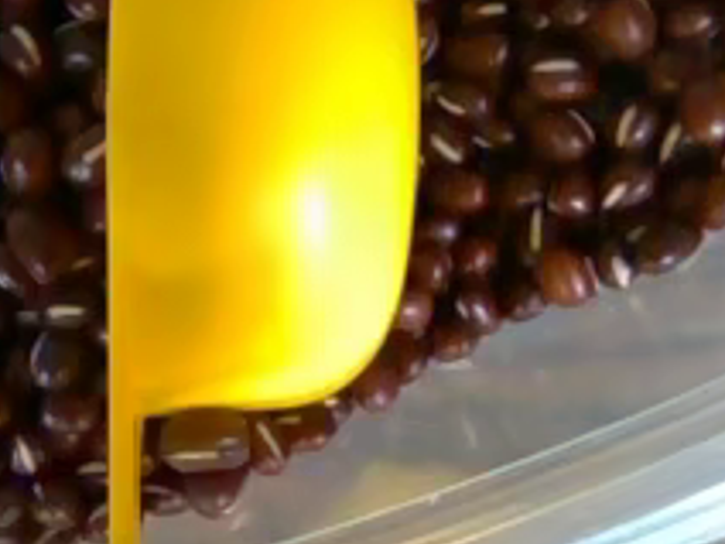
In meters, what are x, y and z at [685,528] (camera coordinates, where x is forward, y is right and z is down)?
(0.101, 0.027, 0.022)

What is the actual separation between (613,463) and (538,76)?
75mm

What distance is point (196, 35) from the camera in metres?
0.100

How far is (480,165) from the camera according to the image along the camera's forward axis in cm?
12.1

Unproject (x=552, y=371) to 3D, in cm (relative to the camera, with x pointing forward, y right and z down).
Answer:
(17.1, 2.7, 1.5)

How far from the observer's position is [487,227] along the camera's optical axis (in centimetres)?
12.4

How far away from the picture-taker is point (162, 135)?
0.099 m

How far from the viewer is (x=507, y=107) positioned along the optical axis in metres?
0.120

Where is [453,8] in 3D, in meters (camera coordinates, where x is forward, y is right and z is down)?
(0.117, 0.009, -0.027)

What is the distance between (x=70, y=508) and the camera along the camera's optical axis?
0.123m

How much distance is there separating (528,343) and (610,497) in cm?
7.0

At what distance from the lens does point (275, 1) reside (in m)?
0.101

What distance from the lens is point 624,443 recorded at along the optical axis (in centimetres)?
17.3

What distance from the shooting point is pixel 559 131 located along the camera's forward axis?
0.391ft
